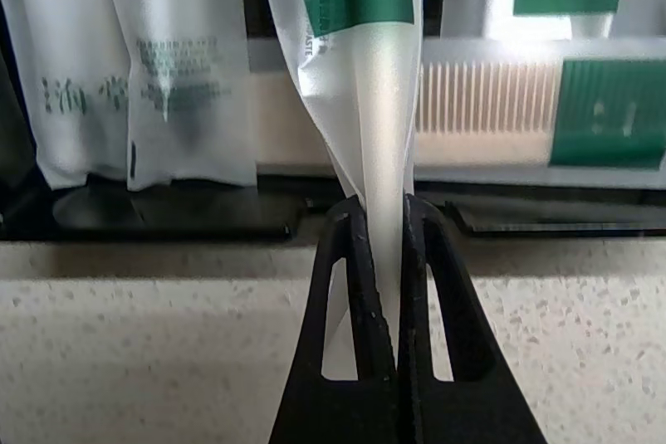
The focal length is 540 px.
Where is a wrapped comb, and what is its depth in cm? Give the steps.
Position in the image: (579, 114)
Edges: (614, 186), (616, 37)
Span in pixels = sqrt((616 - 614)^2 + (186 - 37)^2) = 149 px
Real span: about 3.8 cm
Distance = focal length * real span / span in pixels = 540 * 3.8 / 149 = 13.8 cm
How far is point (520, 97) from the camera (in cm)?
13.8
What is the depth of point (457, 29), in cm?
14.2
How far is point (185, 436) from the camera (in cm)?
23.2
